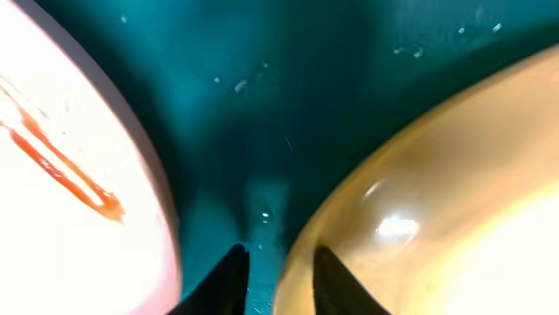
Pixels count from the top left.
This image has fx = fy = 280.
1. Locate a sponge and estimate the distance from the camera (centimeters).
I don't see a sponge.
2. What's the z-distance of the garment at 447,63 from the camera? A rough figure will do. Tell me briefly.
The camera can't see the garment from here.
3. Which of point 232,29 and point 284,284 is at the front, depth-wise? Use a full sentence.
In this photo, of point 232,29 and point 284,284, the one closer to the camera is point 232,29.
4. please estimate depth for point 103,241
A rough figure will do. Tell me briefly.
The camera sees point 103,241 at a depth of 11 centimeters.
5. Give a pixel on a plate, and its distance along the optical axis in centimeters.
454,201, 8 centimeters
